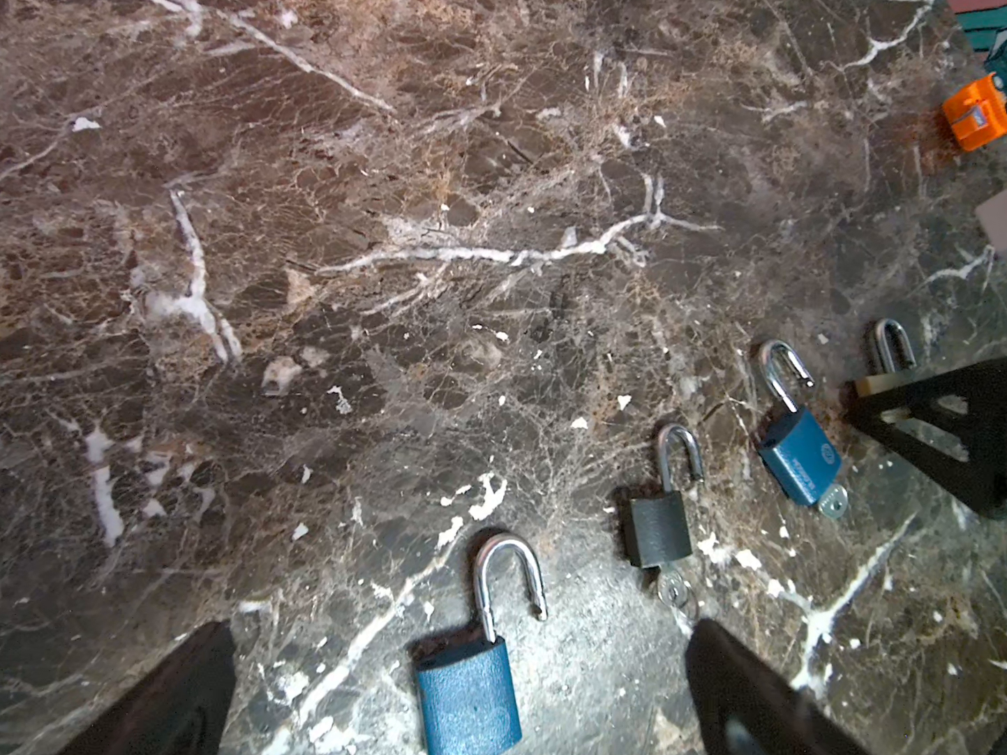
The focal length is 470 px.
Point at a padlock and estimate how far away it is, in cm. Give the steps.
Pixel: (801, 457)
Endpoints: (761, 444), (818, 423)
Apparent span = sqrt((818 - 761)^2 + (444 - 423)^2) = 61 px
True span: about 3.2 cm
Distance from the camera = focal length * true span / apparent span = 470 * 3.2 / 61 = 24.7 cm
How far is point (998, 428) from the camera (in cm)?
20.4
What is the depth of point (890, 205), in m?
0.326
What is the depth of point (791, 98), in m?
0.318
